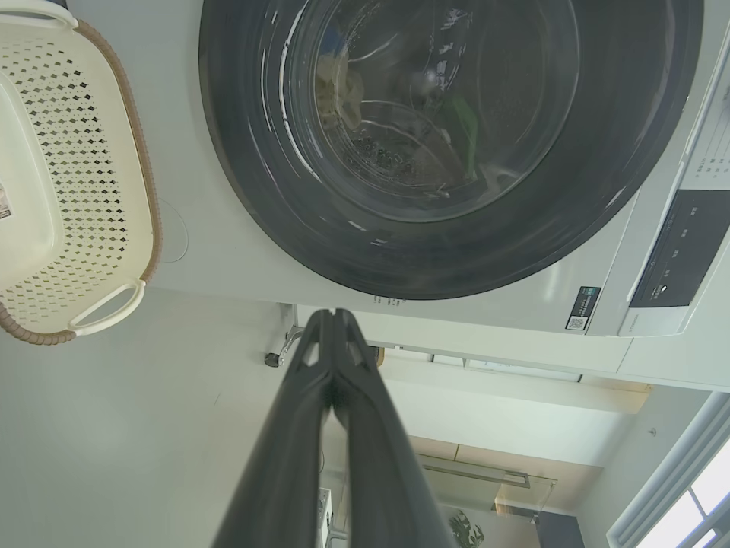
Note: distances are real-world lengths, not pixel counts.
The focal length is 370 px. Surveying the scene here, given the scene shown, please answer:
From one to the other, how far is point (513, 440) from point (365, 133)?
4.25 m

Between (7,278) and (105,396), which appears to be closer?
(7,278)

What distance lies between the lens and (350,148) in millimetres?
444

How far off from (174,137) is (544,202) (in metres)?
0.45

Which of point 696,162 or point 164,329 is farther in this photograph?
point 164,329

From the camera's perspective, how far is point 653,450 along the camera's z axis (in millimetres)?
3332

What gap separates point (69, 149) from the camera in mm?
400

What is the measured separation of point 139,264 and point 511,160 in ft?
1.50

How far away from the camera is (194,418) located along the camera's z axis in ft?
2.80

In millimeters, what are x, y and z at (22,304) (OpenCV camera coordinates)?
(-374, 34, 361)

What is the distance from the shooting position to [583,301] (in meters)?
0.48

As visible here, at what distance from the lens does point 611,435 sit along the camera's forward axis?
369.4 cm

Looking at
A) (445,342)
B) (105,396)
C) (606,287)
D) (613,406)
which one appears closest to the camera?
(606,287)

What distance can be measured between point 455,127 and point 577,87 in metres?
0.12

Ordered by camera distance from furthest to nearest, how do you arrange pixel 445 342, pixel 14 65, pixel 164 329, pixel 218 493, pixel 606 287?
1. pixel 445 342
2. pixel 218 493
3. pixel 164 329
4. pixel 606 287
5. pixel 14 65

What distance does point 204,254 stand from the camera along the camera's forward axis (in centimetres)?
52.5

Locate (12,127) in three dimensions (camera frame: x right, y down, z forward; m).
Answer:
(-0.403, -0.168, 0.369)

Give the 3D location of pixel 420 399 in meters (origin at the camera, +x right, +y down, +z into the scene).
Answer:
(0.557, 1.282, 3.843)

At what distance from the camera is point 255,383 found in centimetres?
124.4

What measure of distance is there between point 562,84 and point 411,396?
375.8cm

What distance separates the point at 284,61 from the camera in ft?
1.30

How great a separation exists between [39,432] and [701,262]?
861 millimetres

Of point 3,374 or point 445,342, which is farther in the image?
point 445,342
